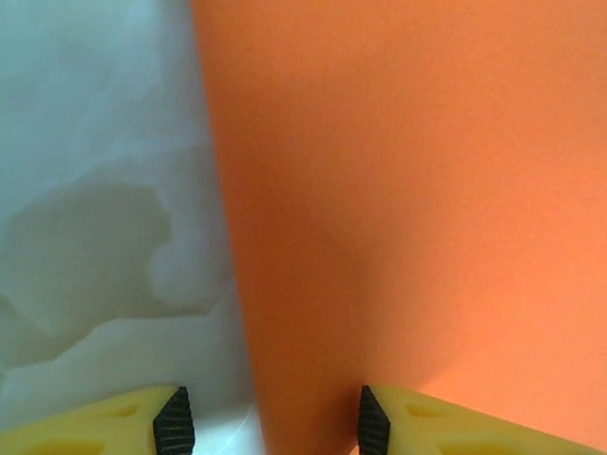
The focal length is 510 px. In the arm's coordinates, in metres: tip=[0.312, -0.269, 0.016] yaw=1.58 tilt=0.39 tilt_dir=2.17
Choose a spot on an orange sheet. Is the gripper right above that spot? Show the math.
Orange sheet: at (429, 75)
Where the gripper would land: (268, 399)
Offset right in the picture ≈ 0.030 m
Offset up in the picture ≈ 0.060 m
Picture right, in the arm's axes = (cos(yaw), sin(yaw)) = (cos(1.58), sin(1.58)) = (-0.009, 1.000)
Picture up, in the arm's axes = (-sin(yaw), cos(yaw)) = (-1.000, -0.009)
Move = offset right × picture right + offset up × picture up = 0.030 × (-0.009, 1.000) + 0.060 × (-1.000, -0.009) = (-0.060, 0.029) m
Goal = tip + move = (0.312, -0.269) + (-0.060, 0.029) = (0.252, -0.240) m
Distance to move = √((-0.060)² + 0.029²) = 0.067 m
Lined up (within 0.02 m)? 0.067 ≥ 0.02, so no
